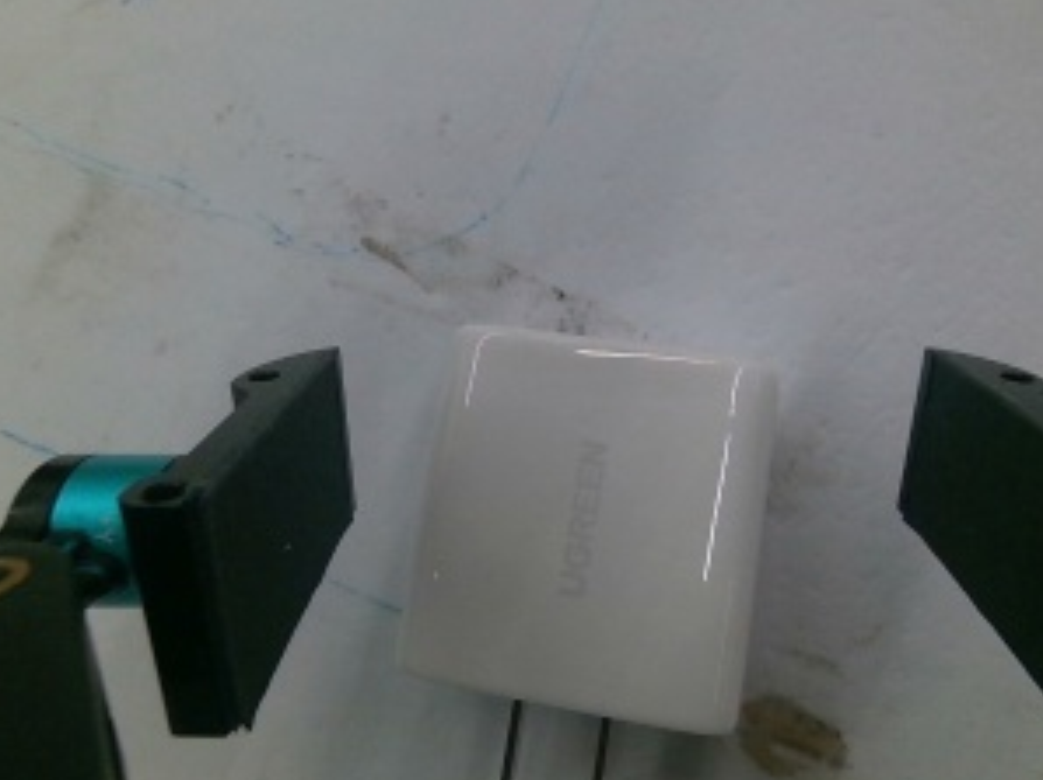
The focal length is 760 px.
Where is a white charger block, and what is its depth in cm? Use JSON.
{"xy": [582, 589], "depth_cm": 10.2}
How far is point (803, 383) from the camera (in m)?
0.128
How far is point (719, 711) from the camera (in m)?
0.098
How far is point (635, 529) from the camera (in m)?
0.103
